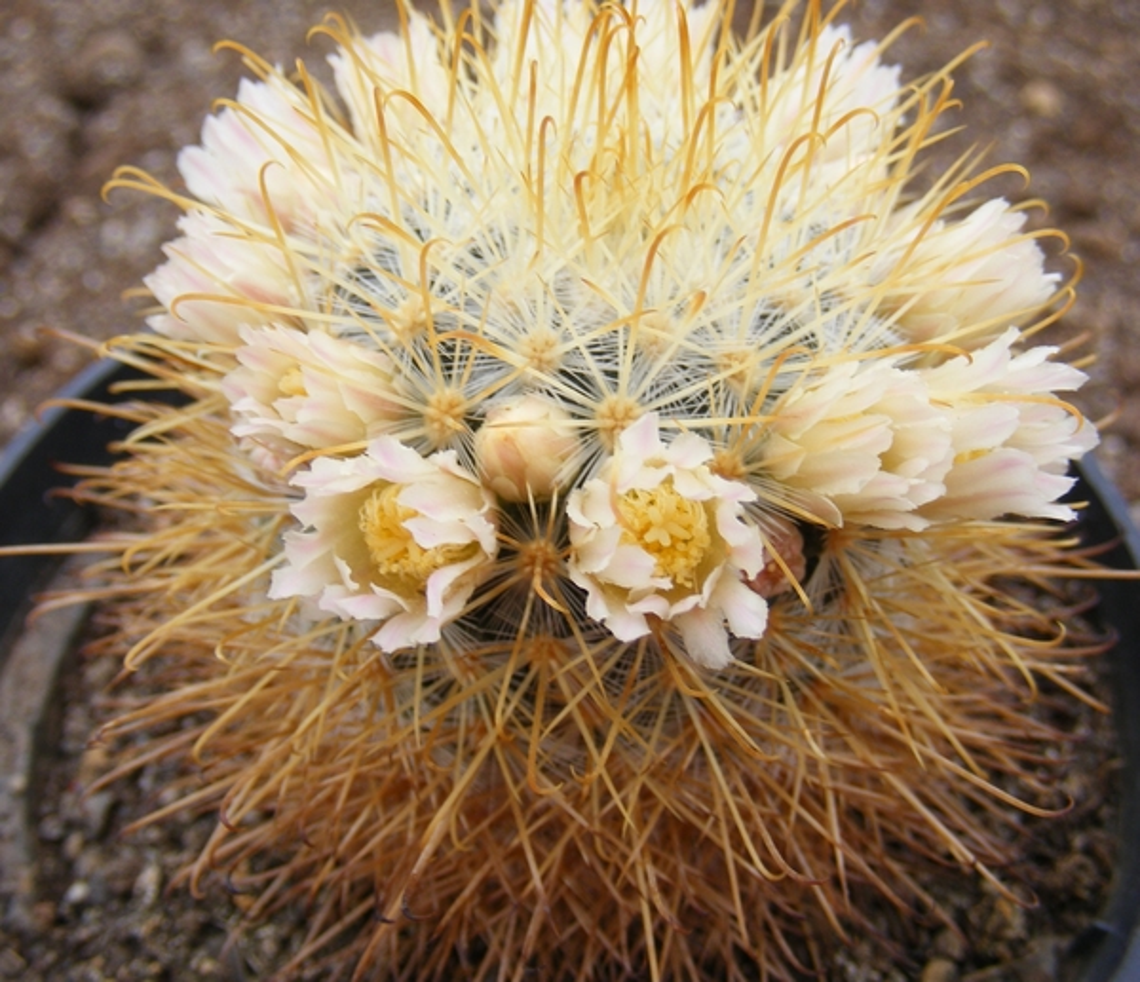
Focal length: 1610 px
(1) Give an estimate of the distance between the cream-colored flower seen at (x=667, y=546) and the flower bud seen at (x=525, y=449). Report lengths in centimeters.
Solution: 1.2 cm
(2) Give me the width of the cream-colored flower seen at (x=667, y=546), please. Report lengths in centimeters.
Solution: 1.7 cm
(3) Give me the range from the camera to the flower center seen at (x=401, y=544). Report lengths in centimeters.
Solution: 10.9 cm
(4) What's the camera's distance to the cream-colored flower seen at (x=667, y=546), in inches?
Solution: 4.2 in
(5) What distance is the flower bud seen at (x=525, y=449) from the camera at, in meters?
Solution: 0.110 m
